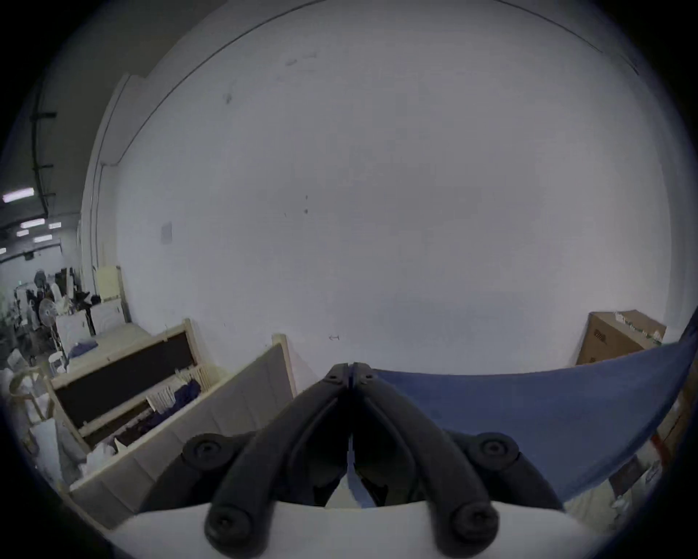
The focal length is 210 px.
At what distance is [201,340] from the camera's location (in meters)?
1.23

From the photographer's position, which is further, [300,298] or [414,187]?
[300,298]

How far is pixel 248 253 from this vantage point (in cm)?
94.7

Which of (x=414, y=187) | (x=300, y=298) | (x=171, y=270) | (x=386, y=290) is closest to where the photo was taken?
(x=414, y=187)

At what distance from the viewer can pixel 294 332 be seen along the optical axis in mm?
947

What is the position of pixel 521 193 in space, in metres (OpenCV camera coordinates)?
(0.639, -0.325, 0.548)

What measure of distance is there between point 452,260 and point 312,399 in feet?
2.43

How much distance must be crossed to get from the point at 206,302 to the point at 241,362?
1.449 feet

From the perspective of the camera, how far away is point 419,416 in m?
0.06

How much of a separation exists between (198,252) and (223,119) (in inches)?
33.92

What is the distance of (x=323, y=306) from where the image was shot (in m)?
0.88

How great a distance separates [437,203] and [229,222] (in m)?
1.00

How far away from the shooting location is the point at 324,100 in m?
0.69

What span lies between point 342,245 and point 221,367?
1.22 meters

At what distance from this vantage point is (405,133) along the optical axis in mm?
636

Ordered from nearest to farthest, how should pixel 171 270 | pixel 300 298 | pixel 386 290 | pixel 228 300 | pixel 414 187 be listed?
pixel 414 187
pixel 386 290
pixel 300 298
pixel 228 300
pixel 171 270

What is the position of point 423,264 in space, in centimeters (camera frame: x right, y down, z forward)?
(27.2, -5.8, 72.6)

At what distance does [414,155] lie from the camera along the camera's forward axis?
0.65m

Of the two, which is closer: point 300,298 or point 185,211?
point 300,298

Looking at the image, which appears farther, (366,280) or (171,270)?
(171,270)

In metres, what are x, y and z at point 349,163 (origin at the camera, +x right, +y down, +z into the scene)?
(0.002, -0.458, 0.726)

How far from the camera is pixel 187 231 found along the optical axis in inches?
42.76

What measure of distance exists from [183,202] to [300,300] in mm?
1136
